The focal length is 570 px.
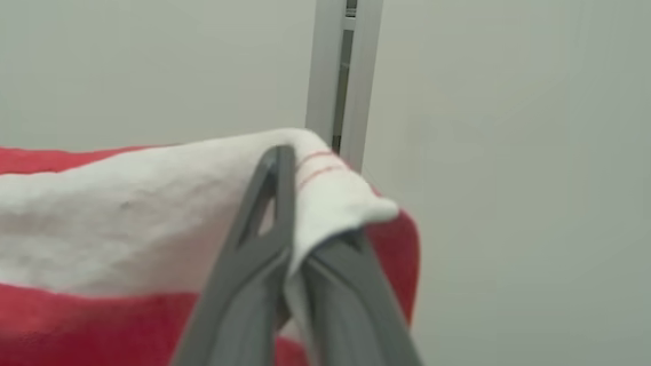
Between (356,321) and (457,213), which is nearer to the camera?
(356,321)

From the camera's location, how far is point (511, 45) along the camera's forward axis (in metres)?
0.659

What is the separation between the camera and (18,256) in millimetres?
152

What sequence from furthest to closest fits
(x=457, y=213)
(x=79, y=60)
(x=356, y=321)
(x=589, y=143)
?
(x=79, y=60)
(x=457, y=213)
(x=589, y=143)
(x=356, y=321)

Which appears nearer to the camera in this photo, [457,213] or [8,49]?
[457,213]

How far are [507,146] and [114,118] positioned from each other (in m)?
0.555

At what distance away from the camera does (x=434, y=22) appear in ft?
2.209

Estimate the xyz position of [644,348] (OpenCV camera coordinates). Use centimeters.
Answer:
(37.3, 19.2, 71.3)

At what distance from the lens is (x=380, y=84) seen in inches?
28.02

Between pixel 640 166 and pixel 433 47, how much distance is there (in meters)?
0.265

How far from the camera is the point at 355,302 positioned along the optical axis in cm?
7.3

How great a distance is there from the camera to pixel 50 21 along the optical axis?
813mm

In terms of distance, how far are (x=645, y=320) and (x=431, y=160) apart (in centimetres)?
30.3

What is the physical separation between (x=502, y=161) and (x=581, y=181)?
0.289 feet

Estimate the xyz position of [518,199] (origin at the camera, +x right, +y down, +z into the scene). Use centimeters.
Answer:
(23.1, 1.8, 70.6)

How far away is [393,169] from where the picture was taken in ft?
2.421

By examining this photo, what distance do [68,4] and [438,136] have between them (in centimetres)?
57.5

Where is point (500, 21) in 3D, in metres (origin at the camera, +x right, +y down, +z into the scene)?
(0.203, -0.188, 0.654)

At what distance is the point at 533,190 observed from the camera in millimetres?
697

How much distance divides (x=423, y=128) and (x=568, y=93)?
6.56 inches

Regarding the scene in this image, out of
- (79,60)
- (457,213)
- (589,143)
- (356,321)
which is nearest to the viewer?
(356,321)

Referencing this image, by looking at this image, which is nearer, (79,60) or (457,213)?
(457,213)

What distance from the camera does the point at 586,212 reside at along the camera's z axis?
68.9cm
